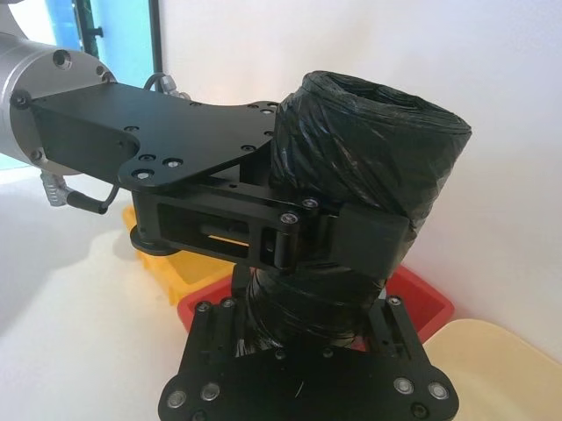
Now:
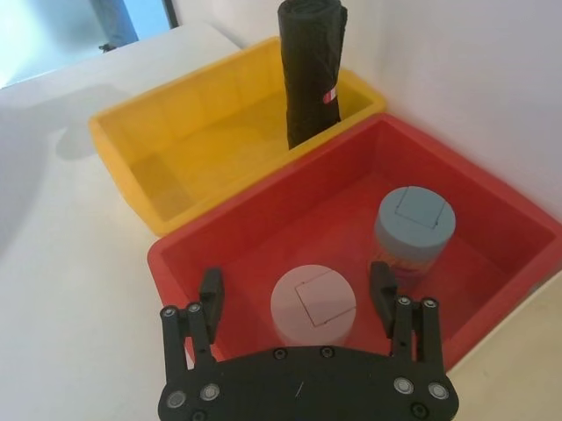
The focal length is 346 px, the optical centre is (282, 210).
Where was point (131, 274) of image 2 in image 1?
[140, 332]
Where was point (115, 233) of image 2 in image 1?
[126, 300]
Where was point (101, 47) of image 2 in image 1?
hidden
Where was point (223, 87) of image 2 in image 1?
hidden
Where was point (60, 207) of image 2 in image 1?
[75, 277]
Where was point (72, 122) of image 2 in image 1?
[86, 211]
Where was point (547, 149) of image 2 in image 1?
[436, 254]
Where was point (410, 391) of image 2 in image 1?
on the gripper
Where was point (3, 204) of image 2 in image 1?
[21, 271]
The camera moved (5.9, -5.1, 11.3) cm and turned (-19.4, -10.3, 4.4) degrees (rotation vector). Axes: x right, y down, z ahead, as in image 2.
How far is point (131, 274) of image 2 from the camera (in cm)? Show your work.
In image 1: (140, 332)
Lens distortion: small
With the camera's turn undone = (140, 332) rotated by (19.4, 10.3, -4.4) degrees = (219, 214)
Shift in x = 219 - 131 = 88 px
Pixels from centre = 219 - 282 = -63 px
Depth = (focal length * move right - pixels from centre * move ahead) / shift = (346 * 5.9 - (-63) * 11.3) / 88 = (2041.4 - (-711.9)) / 88 = 2753.3 / 88 = 31.3 cm
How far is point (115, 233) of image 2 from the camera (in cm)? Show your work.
In image 1: (126, 300)
Lens distortion: small
With the camera's turn undone = (126, 300) rotated by (19.4, 10.3, -4.4) degrees = (202, 187)
Shift in x = 202 - 115 = 87 px
Pixels from centre = 202 - 282 = -80 px
Depth = (focal length * move right - pixels from centre * move ahead) / shift = (346 * 5.9 - (-80) * 11.3) / 87 = (2041.4 - (-904)) / 87 = 2945.4 / 87 = 33.9 cm
